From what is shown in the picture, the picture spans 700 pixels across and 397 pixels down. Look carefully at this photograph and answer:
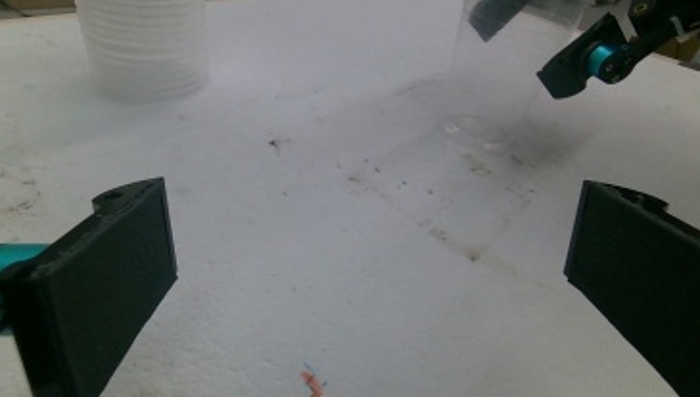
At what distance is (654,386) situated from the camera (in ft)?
0.495

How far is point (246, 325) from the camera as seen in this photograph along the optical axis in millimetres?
142

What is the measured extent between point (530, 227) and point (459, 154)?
0.210 feet

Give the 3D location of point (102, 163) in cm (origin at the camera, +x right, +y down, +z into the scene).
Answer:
(-11.9, -1.7, 19.4)

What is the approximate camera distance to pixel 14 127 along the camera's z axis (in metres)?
0.206

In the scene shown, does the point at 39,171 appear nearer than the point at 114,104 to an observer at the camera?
Yes

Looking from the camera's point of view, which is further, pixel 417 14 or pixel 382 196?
pixel 417 14

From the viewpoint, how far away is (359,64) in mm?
341

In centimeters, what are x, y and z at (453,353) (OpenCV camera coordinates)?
(3.6, 5.4, 14.7)

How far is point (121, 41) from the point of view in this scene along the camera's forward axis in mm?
218

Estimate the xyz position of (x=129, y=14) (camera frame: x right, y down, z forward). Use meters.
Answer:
(-0.116, -0.096, 0.210)

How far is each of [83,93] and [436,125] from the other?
221mm

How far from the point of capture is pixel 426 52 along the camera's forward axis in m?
0.388

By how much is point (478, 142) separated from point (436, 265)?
119 mm

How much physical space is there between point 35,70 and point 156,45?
0.097m

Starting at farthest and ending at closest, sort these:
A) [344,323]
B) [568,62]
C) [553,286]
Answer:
[568,62]
[553,286]
[344,323]

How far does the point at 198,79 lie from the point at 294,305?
0.177 m

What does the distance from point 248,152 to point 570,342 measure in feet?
0.554

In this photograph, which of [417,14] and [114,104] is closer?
[114,104]

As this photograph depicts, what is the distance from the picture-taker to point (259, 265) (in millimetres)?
163

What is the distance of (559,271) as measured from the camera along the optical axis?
0.186 metres

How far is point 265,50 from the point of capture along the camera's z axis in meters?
0.334

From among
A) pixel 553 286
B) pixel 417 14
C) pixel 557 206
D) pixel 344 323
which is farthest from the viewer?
pixel 417 14
